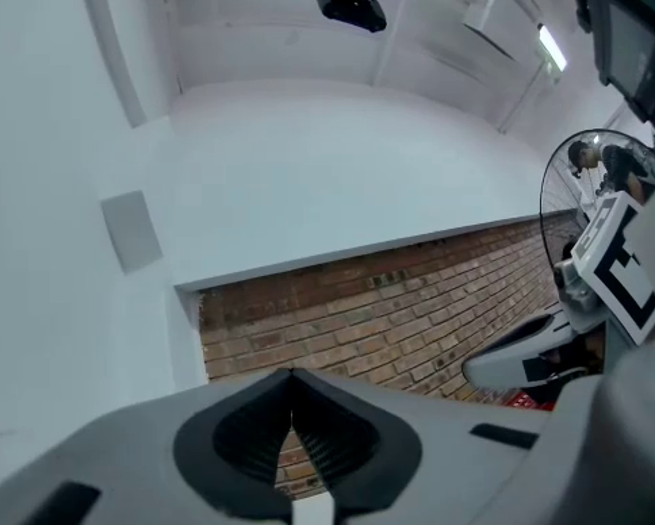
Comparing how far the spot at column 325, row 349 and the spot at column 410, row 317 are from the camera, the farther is the spot at column 410, row 317.
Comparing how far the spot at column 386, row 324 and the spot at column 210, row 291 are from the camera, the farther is the spot at column 386, row 324.
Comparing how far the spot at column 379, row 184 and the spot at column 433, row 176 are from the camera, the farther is the spot at column 433, row 176.
